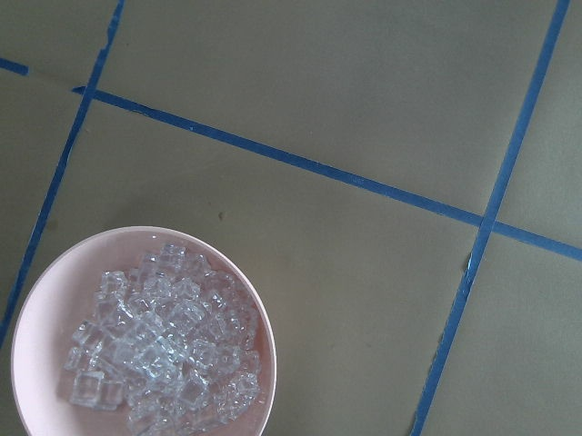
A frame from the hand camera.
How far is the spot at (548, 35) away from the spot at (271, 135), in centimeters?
About 26.8 centimeters

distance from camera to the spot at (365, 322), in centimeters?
About 38.4 centimeters

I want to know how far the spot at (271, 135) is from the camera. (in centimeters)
About 40.1 centimeters

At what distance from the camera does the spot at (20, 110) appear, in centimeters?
About 42.9 centimeters

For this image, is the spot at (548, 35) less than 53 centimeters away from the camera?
Yes

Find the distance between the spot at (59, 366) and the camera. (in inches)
About 13.9 inches

